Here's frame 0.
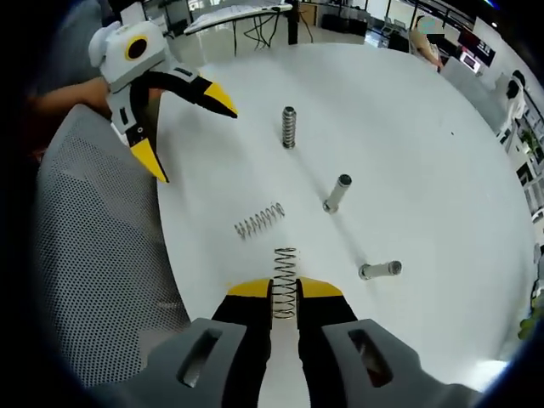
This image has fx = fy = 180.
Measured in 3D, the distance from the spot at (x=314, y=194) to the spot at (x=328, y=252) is 6.5 centimeters.
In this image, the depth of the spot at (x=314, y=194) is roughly 19.8 centimeters.
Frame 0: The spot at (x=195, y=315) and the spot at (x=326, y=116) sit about 31.8 centimeters from each other.
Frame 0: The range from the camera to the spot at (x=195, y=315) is 14.5 centimeters.
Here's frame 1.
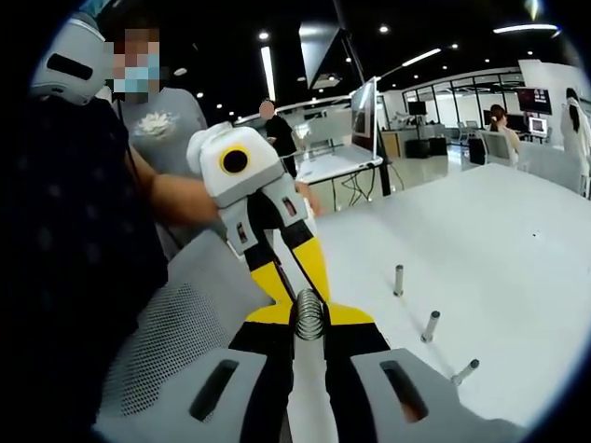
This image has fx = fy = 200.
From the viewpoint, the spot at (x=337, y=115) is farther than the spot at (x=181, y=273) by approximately 375.4 centimeters.
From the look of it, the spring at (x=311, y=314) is 10.7 centimeters from the camera.
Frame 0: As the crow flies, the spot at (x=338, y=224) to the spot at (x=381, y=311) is 11.0 centimeters.
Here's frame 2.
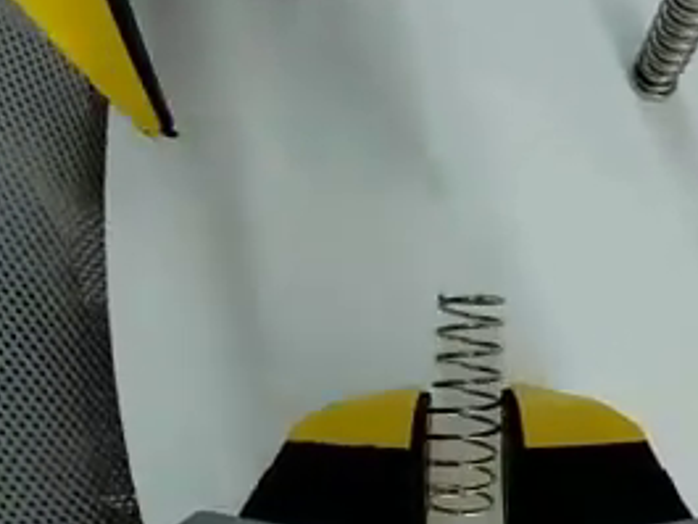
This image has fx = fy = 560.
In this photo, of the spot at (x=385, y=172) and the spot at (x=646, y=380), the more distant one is the spot at (x=385, y=172).
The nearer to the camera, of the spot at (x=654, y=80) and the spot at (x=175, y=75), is the spot at (x=654, y=80).
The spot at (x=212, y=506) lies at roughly 15.0 centimeters from the camera.
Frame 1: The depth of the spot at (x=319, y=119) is 409.8 centimeters.
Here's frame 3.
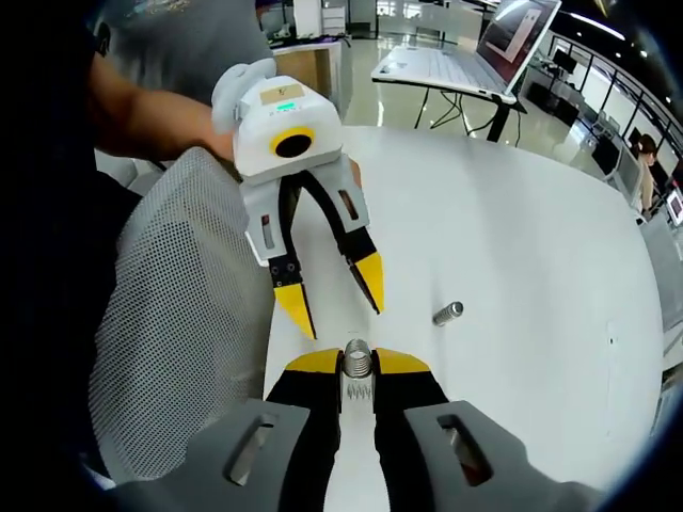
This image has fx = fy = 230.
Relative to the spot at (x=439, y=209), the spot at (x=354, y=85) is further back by 175.8 centimeters.
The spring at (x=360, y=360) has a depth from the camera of 10.9 centimeters.
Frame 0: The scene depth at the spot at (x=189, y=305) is 15.0 centimeters.
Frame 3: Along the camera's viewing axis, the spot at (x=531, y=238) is 28.3 centimeters out.
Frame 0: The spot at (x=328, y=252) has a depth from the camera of 17.2 centimeters.
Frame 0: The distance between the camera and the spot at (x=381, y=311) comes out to 14.0 centimeters.
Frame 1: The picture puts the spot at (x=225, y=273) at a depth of 29.3 centimeters.
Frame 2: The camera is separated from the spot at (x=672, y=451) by 12.8 centimeters.
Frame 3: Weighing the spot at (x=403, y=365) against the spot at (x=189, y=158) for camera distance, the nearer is the spot at (x=403, y=365).
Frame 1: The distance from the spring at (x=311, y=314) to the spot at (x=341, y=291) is 23.7 centimeters.
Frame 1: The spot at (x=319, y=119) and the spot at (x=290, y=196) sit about 457.8 centimeters from each other.
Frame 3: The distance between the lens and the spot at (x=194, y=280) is 18.0 centimeters.
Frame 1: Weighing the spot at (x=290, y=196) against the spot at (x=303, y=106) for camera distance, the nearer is the spot at (x=290, y=196).
